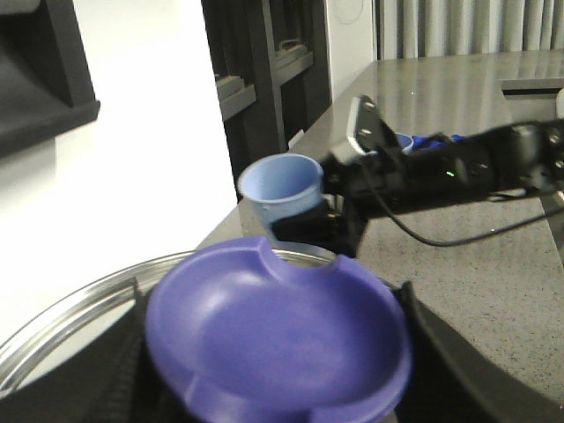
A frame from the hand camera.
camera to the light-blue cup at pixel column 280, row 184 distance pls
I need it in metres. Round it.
Looks like 0.48m.
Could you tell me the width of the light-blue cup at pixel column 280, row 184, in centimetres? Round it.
Around 8cm, I'd say.
